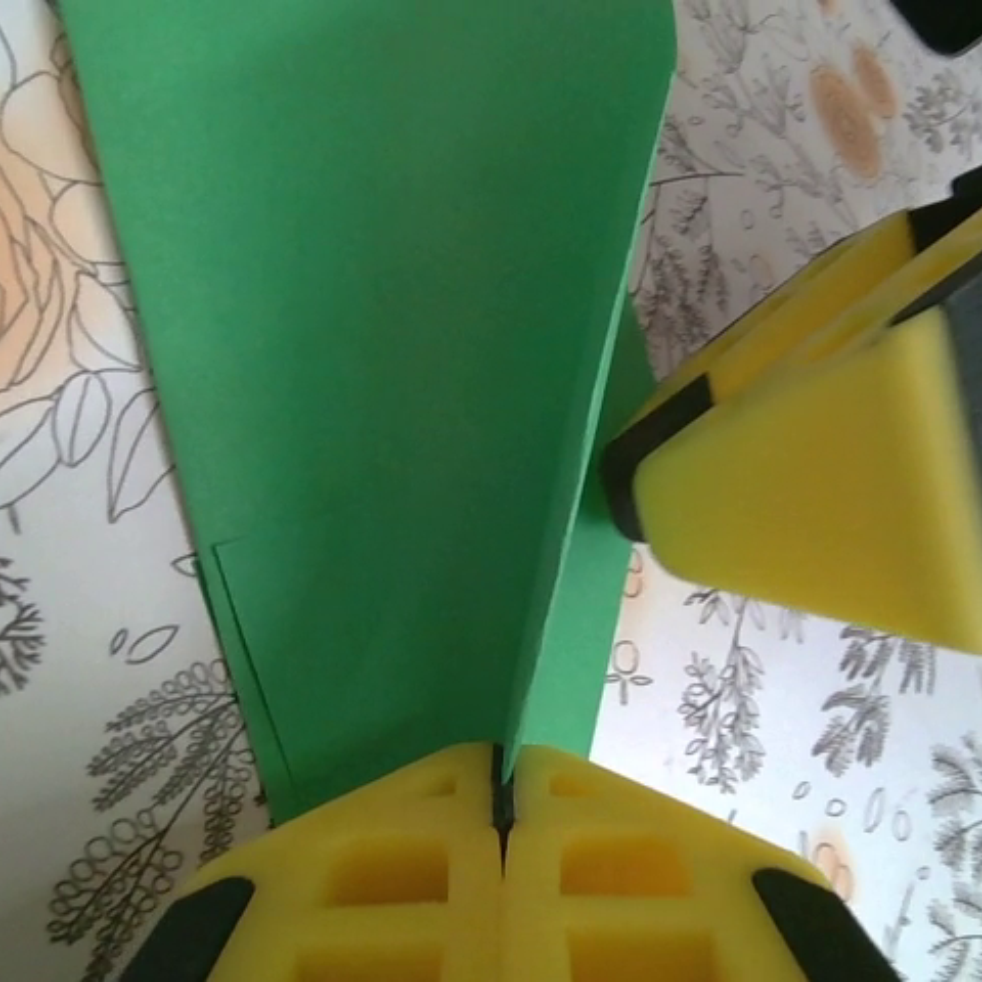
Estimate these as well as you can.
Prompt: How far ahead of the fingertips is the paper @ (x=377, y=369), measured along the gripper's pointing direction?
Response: 3.6 centimeters

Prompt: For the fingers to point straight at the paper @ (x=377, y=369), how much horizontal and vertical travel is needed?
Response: left: 1.7 centimeters / up: 3.9 centimeters

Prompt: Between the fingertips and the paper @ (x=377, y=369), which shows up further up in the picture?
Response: the paper @ (x=377, y=369)

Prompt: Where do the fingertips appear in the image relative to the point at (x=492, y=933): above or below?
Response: above

